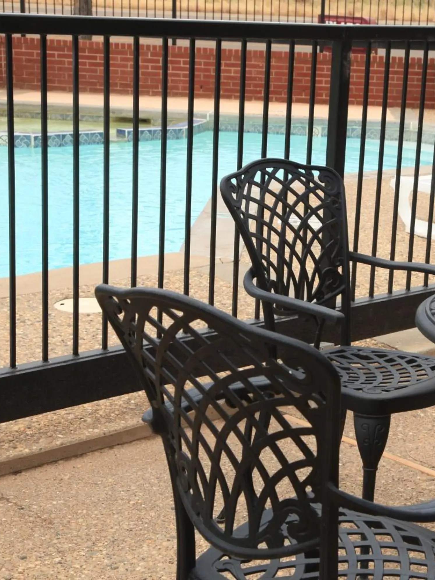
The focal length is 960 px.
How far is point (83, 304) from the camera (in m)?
4.602
